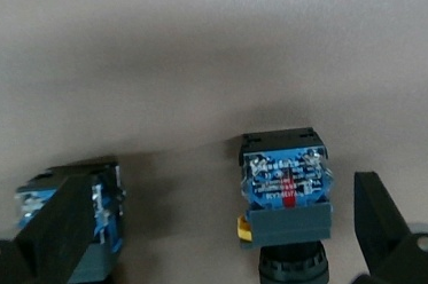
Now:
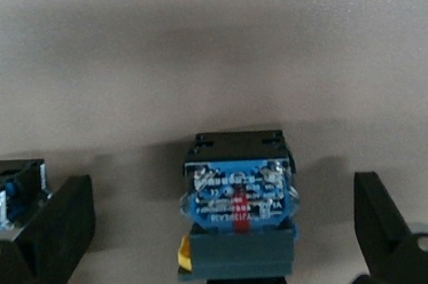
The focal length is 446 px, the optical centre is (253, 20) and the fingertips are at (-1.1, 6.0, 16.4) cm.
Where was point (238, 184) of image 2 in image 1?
[285, 168]
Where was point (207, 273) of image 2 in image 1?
[264, 241]
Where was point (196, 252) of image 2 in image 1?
[255, 225]
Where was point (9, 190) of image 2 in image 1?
[101, 185]
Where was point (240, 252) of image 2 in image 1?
[289, 222]
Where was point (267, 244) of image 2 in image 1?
[310, 215]
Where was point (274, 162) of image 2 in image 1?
[312, 149]
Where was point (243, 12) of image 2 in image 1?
[276, 33]
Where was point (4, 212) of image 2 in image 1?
[99, 201]
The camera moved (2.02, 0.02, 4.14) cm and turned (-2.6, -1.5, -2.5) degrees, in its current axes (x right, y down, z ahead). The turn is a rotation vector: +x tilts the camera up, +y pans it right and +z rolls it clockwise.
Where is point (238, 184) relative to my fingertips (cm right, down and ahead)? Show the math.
Same point in image 1: (285, 168)
Lens distortion: small
Without the rotation = (285, 168) rotated by (2.6, 1.5, 2.5) degrees = (290, 148)
Parallax in x = 290 - 238 = 52 px
Pixels from centre = 290 - 253 = 37 px
Depth = (focal length * move right - pixels from centre * move ahead) / parallax = (446 * 2.02 - 37 * 4.14) / 52 = (900.92 - 153.18) / 52 = 747.74 / 52 = 14.4 cm
Right of the camera = (x - centre x) * depth / focal length = (238 - 253) * 14.4 / 446 = -0.5 cm
Down from the camera = (y - centre y) * depth / focal length = (184 - 20) * 14.4 / 446 = 5.3 cm
Offset = (right, down, depth) - fingertips = (-0.5, 5.3, 14.4) - (-1.1, 6.0, 16.4) = (0.6, -0.7, -2.0) cm
Would closing now pinch that exact spot? yes
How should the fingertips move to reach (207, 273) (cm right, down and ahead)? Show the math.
Same point in image 1: (264, 241)
Lens distortion: small
Without the rotation = (264, 241) rotated by (2.6, 1.5, 2.5) degrees = (266, 217)
Parallax in x = 266 - 207 = 59 px
Pixels from centre = 266 - 253 = 13 px
Depth = (focal length * move right - pixels from centre * move ahead) / parallax = (446 * 2.02 - 13 * 4.14) / 59 = (900.92 - 53.82) / 59 = 847.1 / 59 = 14.4 cm
Right of the camera = (x - centre x) * depth / focal length = (207 - 253) * 14.4 / 446 = -1.5 cm
Down from the camera = (y - centre y) * depth / focal length = (273 - 20) * 14.4 / 446 = 8.2 cm
Offset = (right, down, depth) - fingertips = (-1.5, 8.2, 14.4) - (-1.1, 6.0, 16.4) = (-0.4, 2.2, -2.0) cm
Would closing now pinch that exact spot? no
